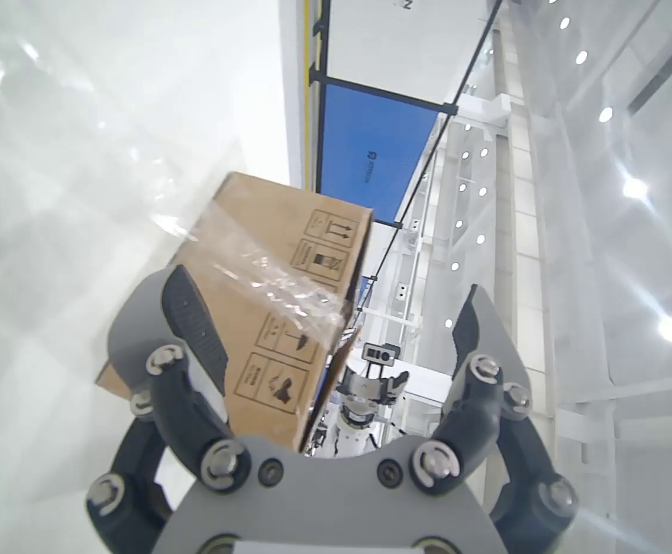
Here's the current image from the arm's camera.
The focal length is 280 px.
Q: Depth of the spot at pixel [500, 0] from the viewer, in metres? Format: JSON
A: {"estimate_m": 1.51}
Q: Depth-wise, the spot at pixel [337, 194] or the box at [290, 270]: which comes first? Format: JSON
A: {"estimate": "box at [290, 270]"}
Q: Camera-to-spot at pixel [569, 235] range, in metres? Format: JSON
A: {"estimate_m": 5.24}
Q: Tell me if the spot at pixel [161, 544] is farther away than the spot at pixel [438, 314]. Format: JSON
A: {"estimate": false}
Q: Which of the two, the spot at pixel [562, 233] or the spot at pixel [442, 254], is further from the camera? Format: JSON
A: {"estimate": "spot at pixel [442, 254]"}
